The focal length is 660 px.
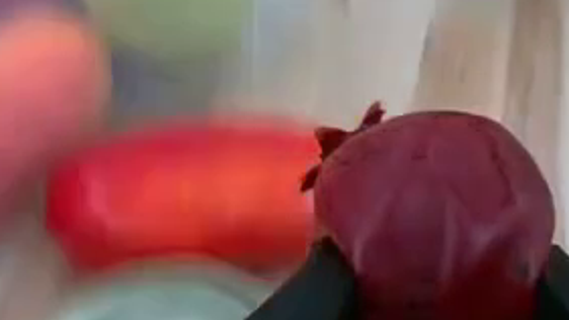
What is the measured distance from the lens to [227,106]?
30.8cm

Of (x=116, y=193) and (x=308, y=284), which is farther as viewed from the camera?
(x=116, y=193)

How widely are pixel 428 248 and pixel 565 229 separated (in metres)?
0.211

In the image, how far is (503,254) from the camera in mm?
90

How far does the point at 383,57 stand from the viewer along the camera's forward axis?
1.076ft

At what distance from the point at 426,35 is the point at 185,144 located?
160mm

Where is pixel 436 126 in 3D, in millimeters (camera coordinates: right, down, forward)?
(24, -5, 103)

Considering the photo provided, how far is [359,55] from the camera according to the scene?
1.075ft

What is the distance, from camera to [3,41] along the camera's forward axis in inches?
10.03

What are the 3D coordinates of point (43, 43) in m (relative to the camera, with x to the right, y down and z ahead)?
(-0.089, -0.043, 0.259)

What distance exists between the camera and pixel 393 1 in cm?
35.1

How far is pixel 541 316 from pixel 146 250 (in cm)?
16.0

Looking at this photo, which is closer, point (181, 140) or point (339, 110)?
point (181, 140)

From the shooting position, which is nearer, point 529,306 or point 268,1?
point 529,306

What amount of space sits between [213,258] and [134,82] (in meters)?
0.120

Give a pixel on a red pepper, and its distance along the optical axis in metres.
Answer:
[179,189], 0.225 metres

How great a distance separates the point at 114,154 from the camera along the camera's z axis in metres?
0.233

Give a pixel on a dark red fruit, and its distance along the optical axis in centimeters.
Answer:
(432, 252), 9.2 centimeters

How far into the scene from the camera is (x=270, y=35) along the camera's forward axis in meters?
0.333
